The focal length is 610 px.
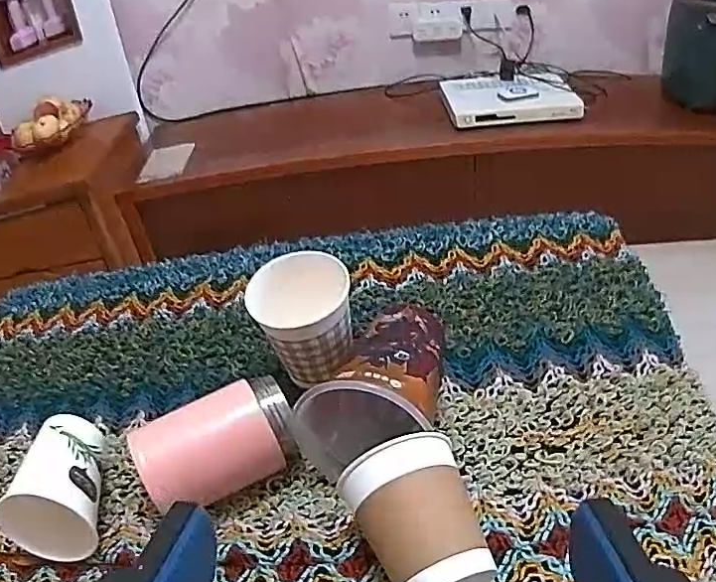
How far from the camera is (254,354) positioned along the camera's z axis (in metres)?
0.487

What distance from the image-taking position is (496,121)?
4.520ft

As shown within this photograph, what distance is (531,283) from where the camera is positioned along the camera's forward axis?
1.658 ft

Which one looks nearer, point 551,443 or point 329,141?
point 551,443

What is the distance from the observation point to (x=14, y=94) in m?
1.499

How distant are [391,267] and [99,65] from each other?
4.387 feet

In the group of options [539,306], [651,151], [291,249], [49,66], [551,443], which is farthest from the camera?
[49,66]

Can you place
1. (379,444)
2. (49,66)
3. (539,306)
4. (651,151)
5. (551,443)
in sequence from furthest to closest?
(49,66) → (651,151) → (539,306) → (551,443) → (379,444)

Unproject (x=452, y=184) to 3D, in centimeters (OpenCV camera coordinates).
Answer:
(21.7, -25.1, 140.7)

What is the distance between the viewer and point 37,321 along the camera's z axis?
57.2 cm

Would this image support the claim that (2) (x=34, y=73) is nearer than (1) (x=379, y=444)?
No

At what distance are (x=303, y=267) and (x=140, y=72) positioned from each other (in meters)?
1.465

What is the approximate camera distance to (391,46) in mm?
1594

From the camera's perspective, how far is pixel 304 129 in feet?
4.984

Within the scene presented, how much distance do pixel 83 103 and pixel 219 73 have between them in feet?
1.282

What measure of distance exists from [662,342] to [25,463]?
18.51 inches

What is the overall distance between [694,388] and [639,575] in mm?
371

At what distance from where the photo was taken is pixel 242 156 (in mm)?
1451

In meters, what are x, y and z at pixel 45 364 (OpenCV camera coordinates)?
(-0.293, 0.063, 0.517)

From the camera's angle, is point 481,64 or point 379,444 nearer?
point 379,444

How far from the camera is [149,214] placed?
1.457 metres

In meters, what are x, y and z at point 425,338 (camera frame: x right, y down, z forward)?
(0.044, 0.031, 0.398)

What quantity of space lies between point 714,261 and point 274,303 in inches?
57.77
